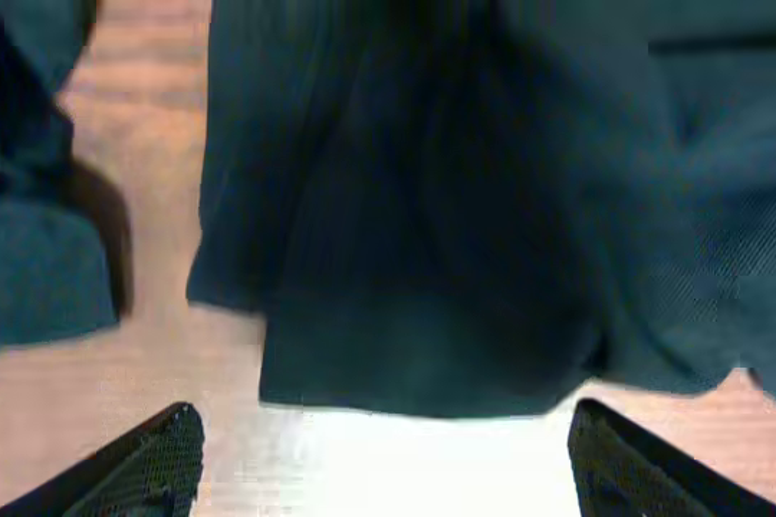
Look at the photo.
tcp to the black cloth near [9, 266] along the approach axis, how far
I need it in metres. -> Looks like 0.065 m.
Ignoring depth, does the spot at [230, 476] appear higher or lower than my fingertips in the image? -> In the image, the spot at [230, 476] appears lower than the fingertips.
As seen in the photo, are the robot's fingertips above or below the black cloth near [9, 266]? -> The robot's fingertips appear below the black cloth near [9, 266] in the photo.
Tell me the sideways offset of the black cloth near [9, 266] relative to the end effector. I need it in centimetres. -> From here, 12.0 cm left.
